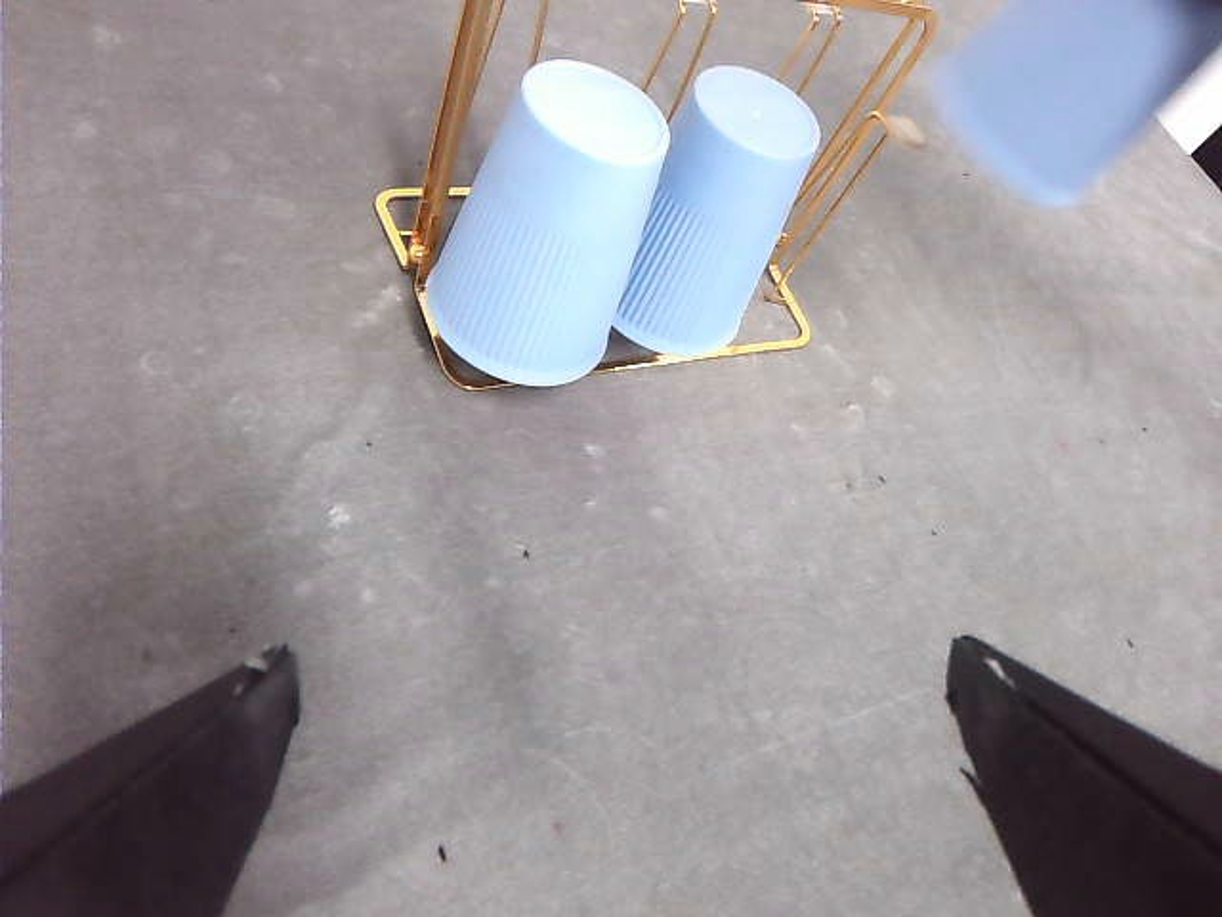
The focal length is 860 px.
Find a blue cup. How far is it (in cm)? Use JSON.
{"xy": [745, 144], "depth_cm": 33.4}
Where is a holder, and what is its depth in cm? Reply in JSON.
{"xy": [863, 128], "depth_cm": 41.3}
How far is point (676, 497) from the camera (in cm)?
42.4
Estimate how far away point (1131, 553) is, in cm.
52.6
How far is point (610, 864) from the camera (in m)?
0.322
